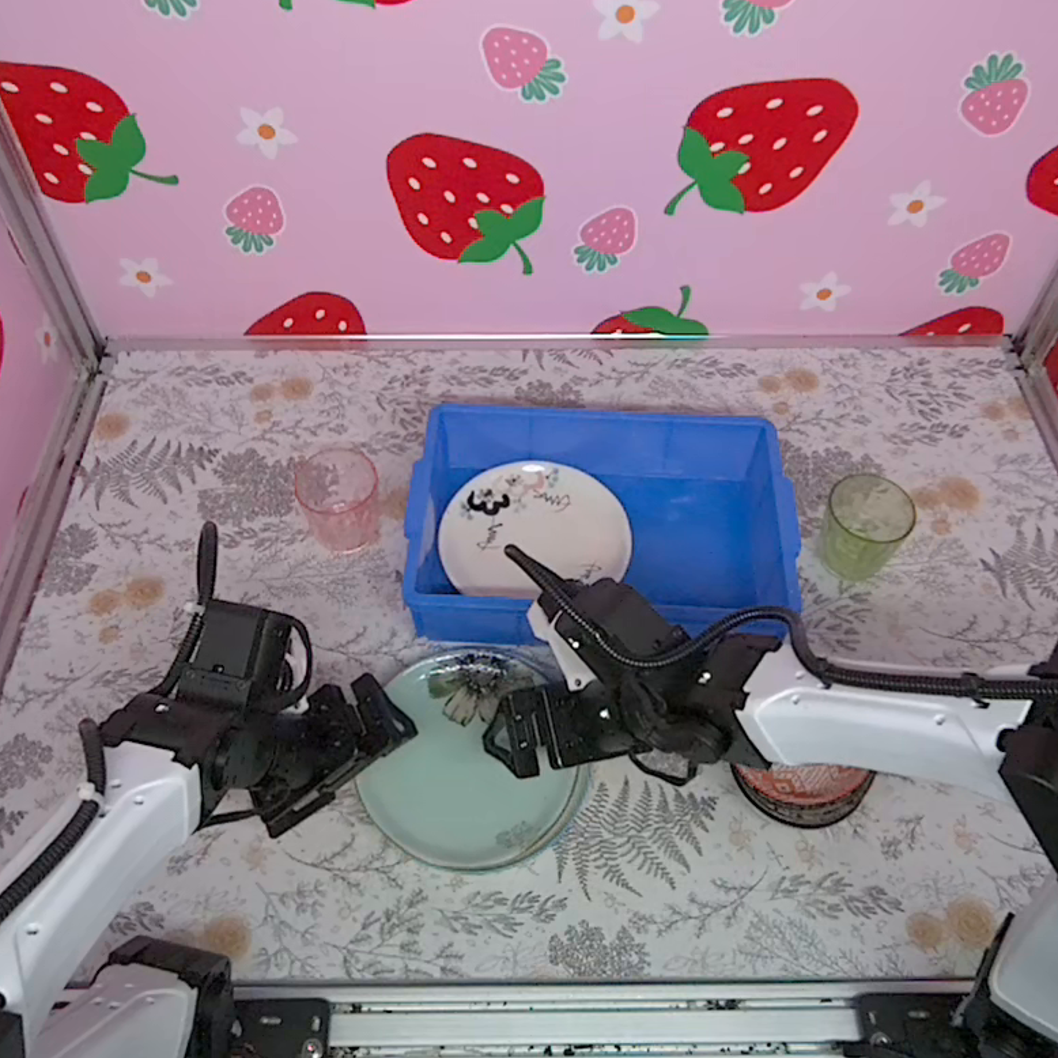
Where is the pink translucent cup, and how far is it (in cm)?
(340, 498), 108.9 cm
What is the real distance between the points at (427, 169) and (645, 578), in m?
0.499
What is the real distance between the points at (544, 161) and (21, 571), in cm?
72.8
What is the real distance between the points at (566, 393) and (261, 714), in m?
0.591
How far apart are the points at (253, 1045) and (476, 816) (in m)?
0.235
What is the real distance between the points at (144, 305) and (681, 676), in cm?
85.7
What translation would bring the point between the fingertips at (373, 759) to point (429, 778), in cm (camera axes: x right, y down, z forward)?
4.7, 2.1, 1.3
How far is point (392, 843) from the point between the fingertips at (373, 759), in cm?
7.2
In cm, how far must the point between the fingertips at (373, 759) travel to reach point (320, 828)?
8.3
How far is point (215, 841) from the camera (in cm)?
86.5
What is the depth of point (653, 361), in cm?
123.1
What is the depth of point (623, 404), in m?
1.186
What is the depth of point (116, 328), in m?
1.254
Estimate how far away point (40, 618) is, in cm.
100.3
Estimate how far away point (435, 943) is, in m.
0.811
